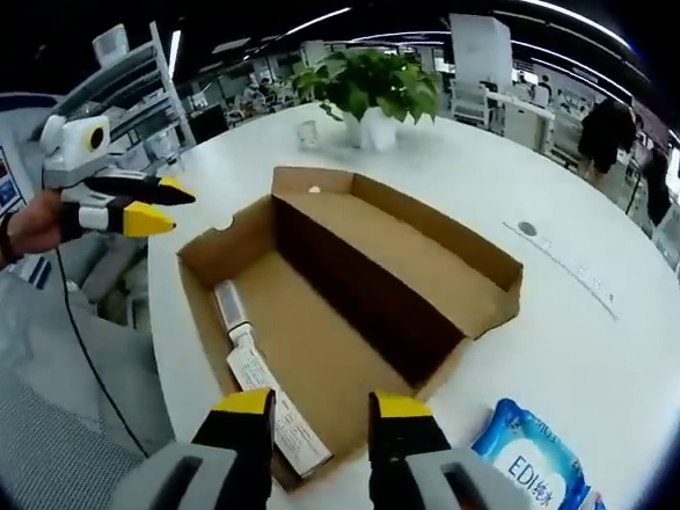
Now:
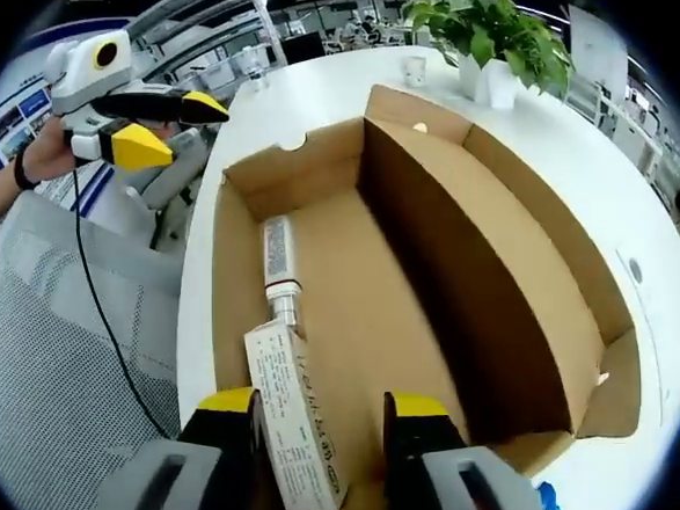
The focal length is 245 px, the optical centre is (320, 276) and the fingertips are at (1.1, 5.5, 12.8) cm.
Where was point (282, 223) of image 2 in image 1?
[228, 285]
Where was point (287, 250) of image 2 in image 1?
[237, 303]
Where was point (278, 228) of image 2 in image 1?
[227, 289]
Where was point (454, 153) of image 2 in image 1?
[345, 202]
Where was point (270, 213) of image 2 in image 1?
[217, 280]
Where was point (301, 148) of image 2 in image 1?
[231, 227]
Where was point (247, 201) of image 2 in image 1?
[197, 274]
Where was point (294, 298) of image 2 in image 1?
[251, 334]
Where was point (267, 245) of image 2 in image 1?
[221, 303]
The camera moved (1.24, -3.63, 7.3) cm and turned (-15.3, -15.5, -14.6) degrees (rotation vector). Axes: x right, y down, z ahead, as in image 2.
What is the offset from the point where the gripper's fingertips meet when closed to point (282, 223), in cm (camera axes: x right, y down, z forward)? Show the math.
Match in image 1: (228, 285)
Lens distortion: too large to triangulate
Depth by eye ≈ 23.3 cm
Right of the camera ≈ -3.8 cm
Down from the camera ≈ -5.2 cm
From the fingertips = (right, down, depth) − fingertips = (-3.8, -5.2, 23.3) − (1.1, 5.5, 12.8) = (-4.9, -10.7, 10.5) cm
Between the fingers? no
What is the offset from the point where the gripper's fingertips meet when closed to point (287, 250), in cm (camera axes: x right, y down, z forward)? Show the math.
Match in image 1: (237, 303)
Lens distortion: small
With the camera's turn undone = (237, 303) rotated by (15.3, 15.5, 14.6) degrees = (310, 225)
Shift in y = 225 − 250 = -25 px
Pixels from centre = 225 − 276 = -51 px
Depth = (focal length × move down − pixels from centre × move ahead) / shift = (245 × (-3.63) − (-51) × 7.3) / (-25) = (-889.35 − (-372.3)) / (-25) = -517.05 / (-25) = 20.7 cm
Right of the camera = (x − centre x) × depth / focal length = (287 − 320) × 20.7 / 245 = -2.8 cm
Down from the camera = (y − centre y) × depth / focal length = (250 − 276) × 20.7 / 245 = -2.2 cm
From the fingertips = (right, down, depth) − fingertips = (-2.8, -2.2, 20.7) − (1.1, 5.5, 12.8) = (-3.9, -7.7, 7.9) cm
Between the fingers? no
